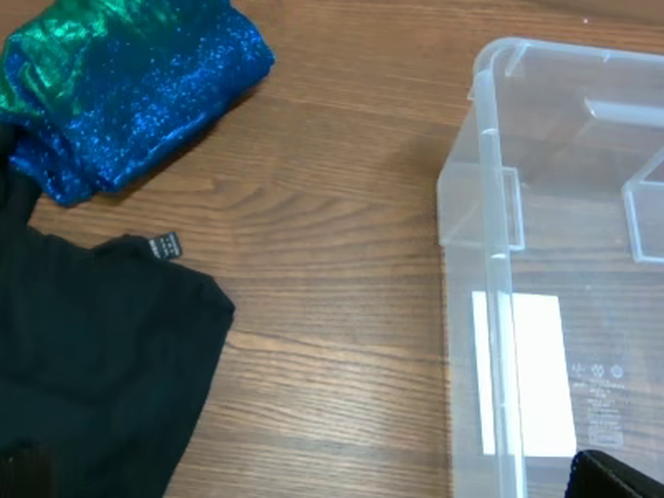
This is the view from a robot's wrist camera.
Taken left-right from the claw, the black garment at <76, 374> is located 16cm left.
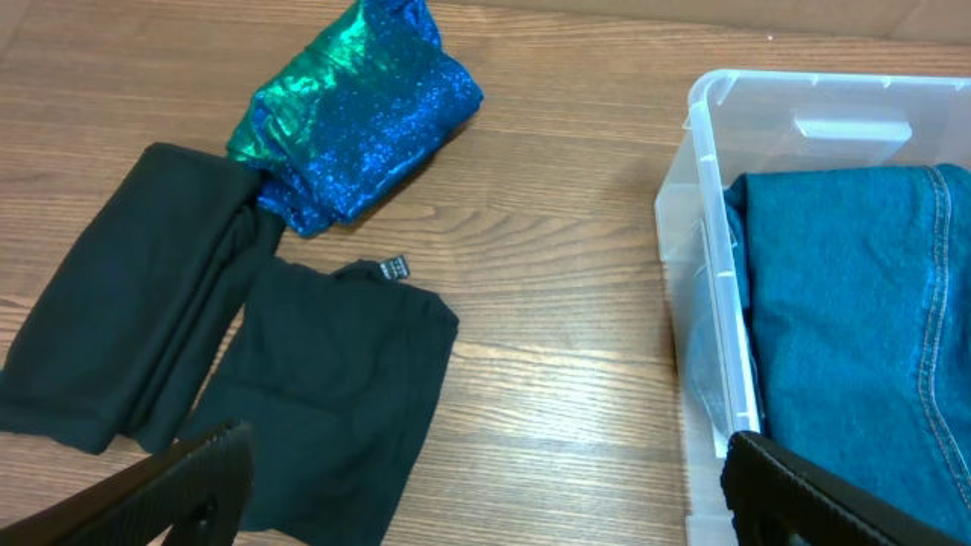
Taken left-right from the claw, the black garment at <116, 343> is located 27cm left.
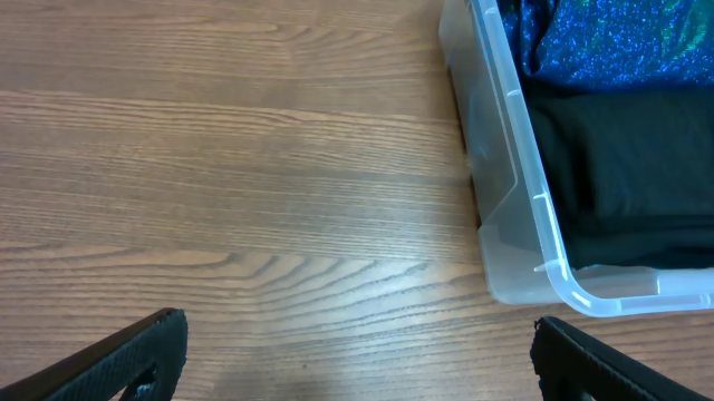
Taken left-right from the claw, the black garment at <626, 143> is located 18cm right.
